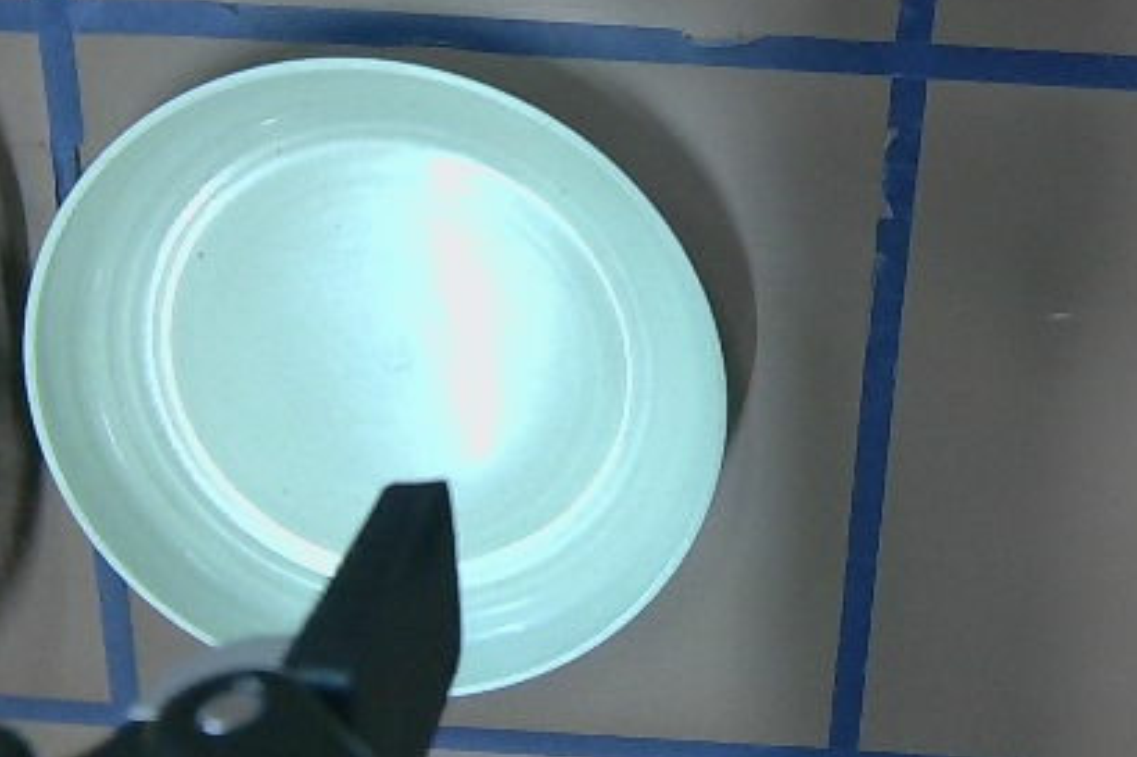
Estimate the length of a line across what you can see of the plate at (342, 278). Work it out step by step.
Physical size: about 19.5 cm
Edges: (32, 297), (723, 436)
Apparent size = sqrt((723 - 32)^2 + (436 - 297)^2) = 705 px
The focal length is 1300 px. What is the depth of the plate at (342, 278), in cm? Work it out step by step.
Depth = focal length * physical size / apparent size = 1300 * 19.5 / 705 = 36.0 cm
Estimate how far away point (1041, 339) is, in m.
0.380
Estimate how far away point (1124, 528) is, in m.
0.398
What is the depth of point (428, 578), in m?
0.131
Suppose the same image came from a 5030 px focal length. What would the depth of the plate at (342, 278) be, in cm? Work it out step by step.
Depth = focal length * physical size / apparent size = 5030 * 19.5 / 705 = 139.1 cm
